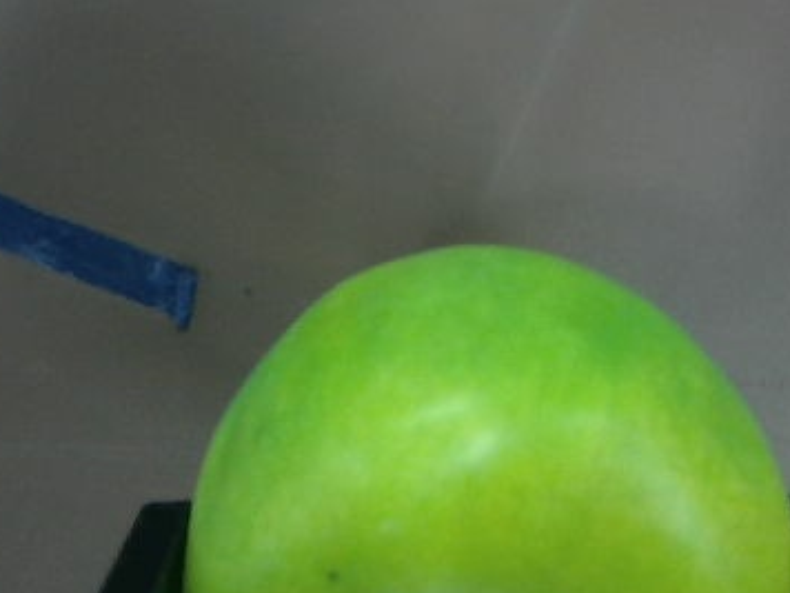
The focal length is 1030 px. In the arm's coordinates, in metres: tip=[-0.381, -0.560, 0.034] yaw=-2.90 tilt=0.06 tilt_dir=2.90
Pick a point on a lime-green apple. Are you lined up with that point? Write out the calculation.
Lime-green apple: pixel (484, 476)
Spot straight below the gripper: (478, 528)
Gap right in the picture: about -0.003 m
Gap up in the picture: about 0.023 m
Picture right, in the arm's axes = (cos(yaw), sin(yaw)) = (cos(-2.90), sin(-2.90)) = (-0.971, -0.239)
Picture up, in the arm's axes = (-sin(yaw), cos(yaw)) = (0.239, -0.971)
Move = gap right * picture right + gap up * picture up = -0.003 * (-0.971, -0.239) + 0.023 * (0.239, -0.971) = (0.008, -0.022) m
New position = tip + move = (-0.381, -0.560) + (0.008, -0.022) = (-0.373, -0.582) m
Distance to move = sqrt(0.008^2 + (-0.022)^2) = 0.023 m
Lined up (within 0.02 m)? 0.023 >= 0.02, so no
